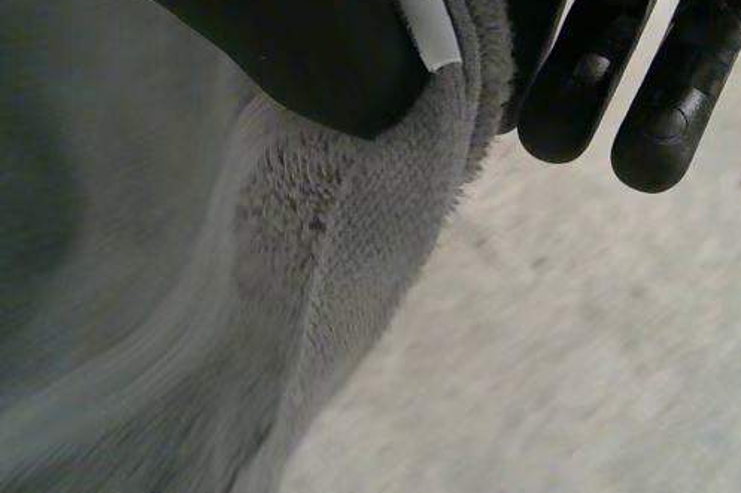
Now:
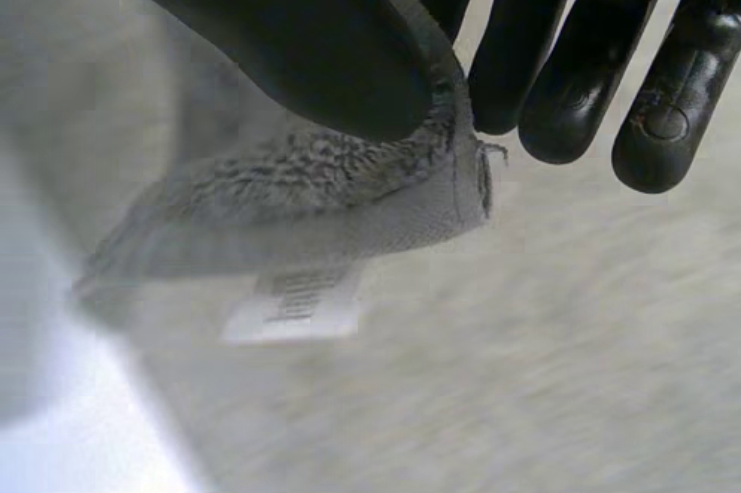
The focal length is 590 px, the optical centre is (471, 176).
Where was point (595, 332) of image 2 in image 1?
out of view
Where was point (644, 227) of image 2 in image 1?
[546, 366]
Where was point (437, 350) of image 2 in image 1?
out of view
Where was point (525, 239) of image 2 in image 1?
[423, 413]
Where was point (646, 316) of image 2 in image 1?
[574, 466]
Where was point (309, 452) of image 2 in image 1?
out of view
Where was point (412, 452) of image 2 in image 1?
out of view
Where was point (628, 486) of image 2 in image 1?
out of view
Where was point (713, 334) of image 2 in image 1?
[648, 465]
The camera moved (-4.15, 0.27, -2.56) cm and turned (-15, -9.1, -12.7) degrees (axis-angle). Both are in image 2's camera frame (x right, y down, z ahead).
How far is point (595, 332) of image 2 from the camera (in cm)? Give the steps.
In image 1: out of view, so can't triangulate
Depth ≈ 60.4 cm
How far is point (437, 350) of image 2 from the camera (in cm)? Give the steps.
In image 1: out of view, so can't triangulate
Depth ≈ 60.0 cm
